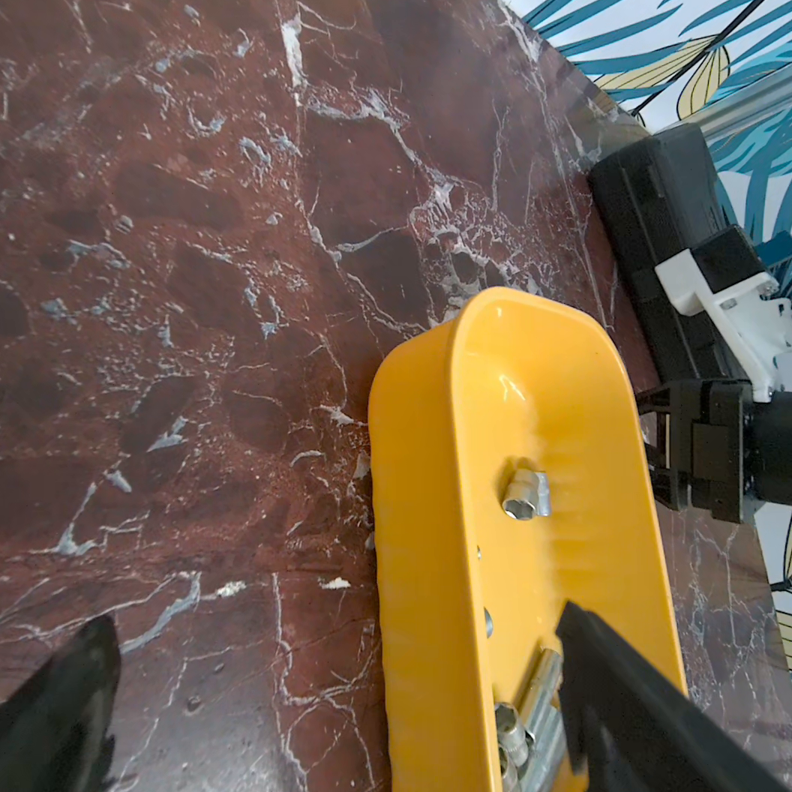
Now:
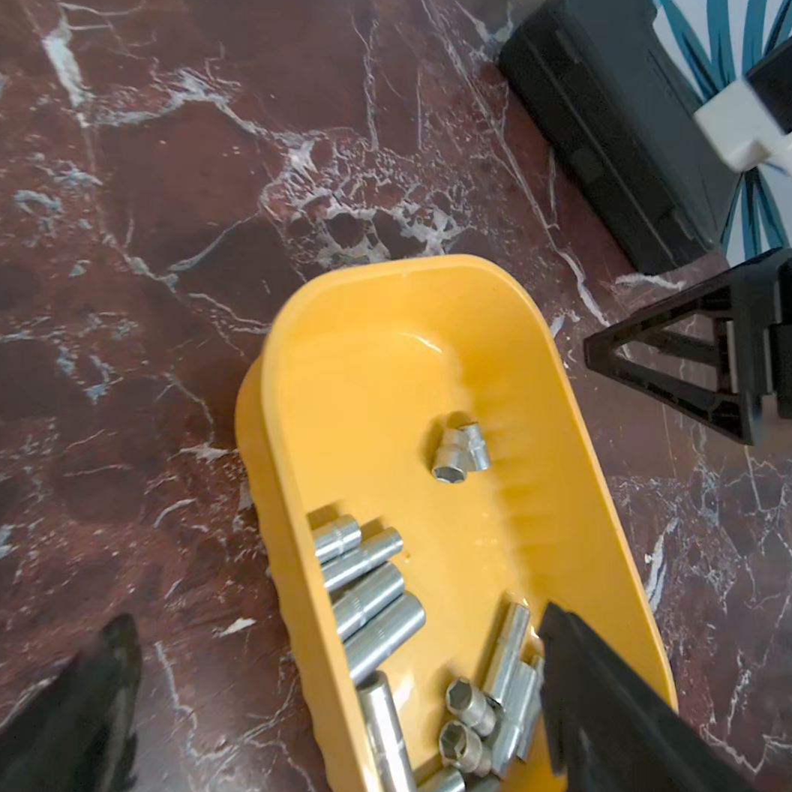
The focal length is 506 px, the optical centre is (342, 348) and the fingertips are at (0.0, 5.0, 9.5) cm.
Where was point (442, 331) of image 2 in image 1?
[530, 381]
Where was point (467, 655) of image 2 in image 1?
[507, 685]
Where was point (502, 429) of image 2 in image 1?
[565, 483]
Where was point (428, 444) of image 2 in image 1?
[501, 478]
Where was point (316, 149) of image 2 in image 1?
[453, 192]
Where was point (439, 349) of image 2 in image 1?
[523, 397]
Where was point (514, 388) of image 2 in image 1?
[586, 446]
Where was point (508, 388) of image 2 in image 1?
[580, 446]
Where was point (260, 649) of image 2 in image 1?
[350, 613]
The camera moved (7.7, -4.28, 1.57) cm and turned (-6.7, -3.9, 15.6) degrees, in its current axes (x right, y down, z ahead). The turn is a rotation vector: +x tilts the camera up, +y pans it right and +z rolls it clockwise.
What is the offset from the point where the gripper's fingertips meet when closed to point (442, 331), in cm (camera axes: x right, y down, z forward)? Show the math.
In image 1: (530, 381)
Lens distortion: small
Corrected for the turn = (530, 381) rotated by (6.7, 3.9, -15.6) degrees = (565, 264)
Parallax in x = 565 - 442 = 123 px
Pixels from centre = 565 - 342 = 223 px
Depth = (focal length * move right - pixels from centre * move ahead) / parallax = (506 * 7.7 - 223 * 1.57) / 123 = (3896.2 - 350.11) / 123 = 3546.09 / 123 = 28.8 cm
Right of the camera = (x - centre x) * depth / focal length = (442 - 342) * 28.8 / 506 = 5.7 cm
Down from the camera = (y - centre y) * depth / focal length = (331 - 348) * 28.8 / 506 = -1.0 cm
Offset = (right, down, depth) - fingertips = (5.7, -1.0, 28.8) - (0.0, 5.0, 9.5) = (5.7, -6.0, 19.3) cm
Between the fingers? no
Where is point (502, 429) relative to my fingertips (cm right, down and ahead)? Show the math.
In image 1: (565, 483)
Lens distortion: small
Corrected for the turn = (565, 483) rotated by (6.7, 3.9, -15.6) degrees = (624, 355)
Parallax in x = 624 - 502 = 122 px
Pixels from centre = 624 - 342 = 282 px
Depth = (focal length * move right - pixels from centre * move ahead) / parallax = (506 * 7.7 - 282 * 1.57) / 122 = (3896.2 - 442.74) / 122 = 3453.46 / 122 = 28.3 cm
Right of the camera ~ 9.0 cm
Down from the camera ~ 4.2 cm
Offset = (right, down, depth) - fingertips = (9.0, 4.2, 28.3) - (0.0, 5.0, 9.5) = (9.0, -0.8, 18.8) cm
Between the fingers? no
